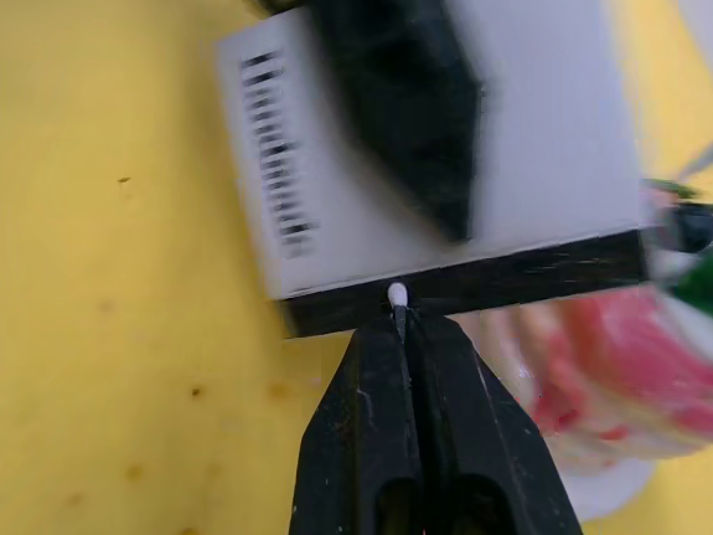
How far is the surface at (197, 474) from me, looking through this camera in inches? -> 5.0 inches.
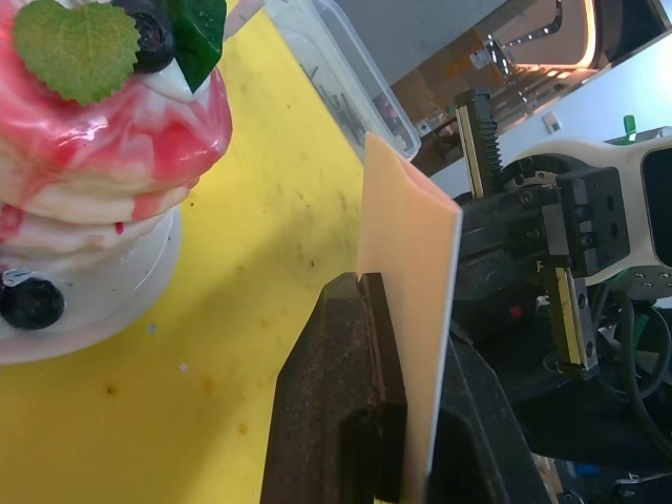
How far is the surface at (395, 335) from me, looking through this camera in inches? -> 2.6 inches.
